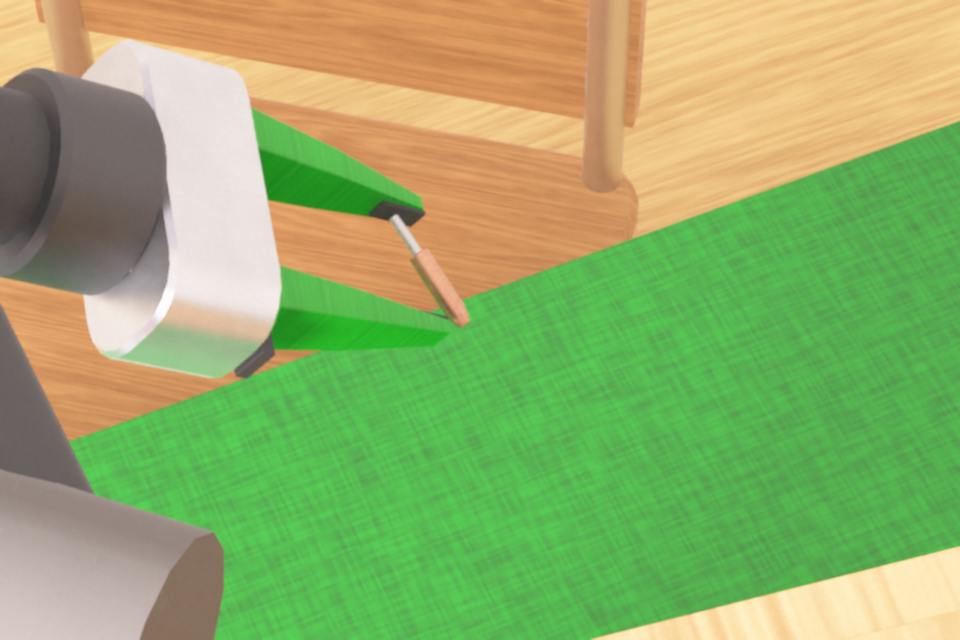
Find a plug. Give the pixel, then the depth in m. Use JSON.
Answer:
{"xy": [433, 277], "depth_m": 1.009}

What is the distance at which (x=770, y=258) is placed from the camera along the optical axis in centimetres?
128.3

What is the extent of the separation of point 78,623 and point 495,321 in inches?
24.25

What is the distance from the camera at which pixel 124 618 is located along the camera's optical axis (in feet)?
2.161

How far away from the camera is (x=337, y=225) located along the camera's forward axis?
181.2 centimetres

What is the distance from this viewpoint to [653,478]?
3.972 feet

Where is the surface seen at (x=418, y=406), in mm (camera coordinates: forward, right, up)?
(1234, -29, -40)

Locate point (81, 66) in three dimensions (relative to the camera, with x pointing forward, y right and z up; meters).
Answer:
(1.856, -0.278, 0.177)

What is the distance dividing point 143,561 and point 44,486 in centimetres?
4.3

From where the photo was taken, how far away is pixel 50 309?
1.773m

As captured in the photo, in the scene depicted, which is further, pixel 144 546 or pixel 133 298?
pixel 133 298

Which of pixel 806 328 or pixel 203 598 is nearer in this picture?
pixel 203 598

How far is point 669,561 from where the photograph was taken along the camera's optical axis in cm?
118.5

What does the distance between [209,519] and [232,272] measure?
31.7 centimetres

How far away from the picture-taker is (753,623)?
47.8 centimetres

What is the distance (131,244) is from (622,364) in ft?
1.314

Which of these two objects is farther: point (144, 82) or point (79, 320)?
point (79, 320)

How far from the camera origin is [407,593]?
3.861 feet
